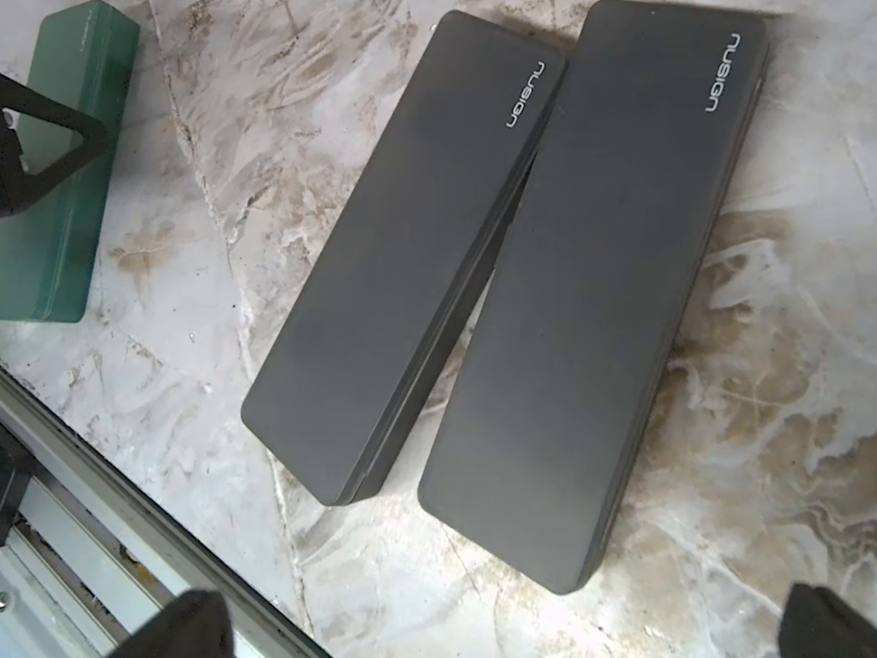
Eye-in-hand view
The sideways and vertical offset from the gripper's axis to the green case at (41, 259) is 28.3 centimetres to the left and 5.7 centimetres down.
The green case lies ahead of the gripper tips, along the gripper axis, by 25.7 centimetres.
